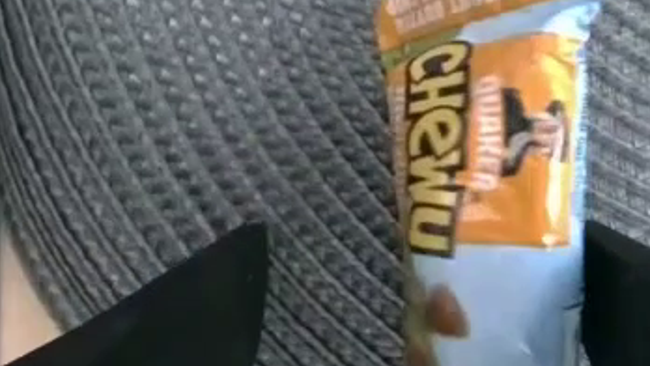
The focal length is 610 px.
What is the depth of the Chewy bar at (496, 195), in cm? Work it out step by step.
True size ≈ 2.8 cm
Opposite edges: (396, 195), (583, 195)
Apparent size = 583 - 396 = 187 px
Distance from the camera = focal length * true size / apparent size = 610 * 2.8 / 187 = 9.1 cm
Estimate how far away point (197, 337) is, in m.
0.071
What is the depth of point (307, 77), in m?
0.116
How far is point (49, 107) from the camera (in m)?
0.112
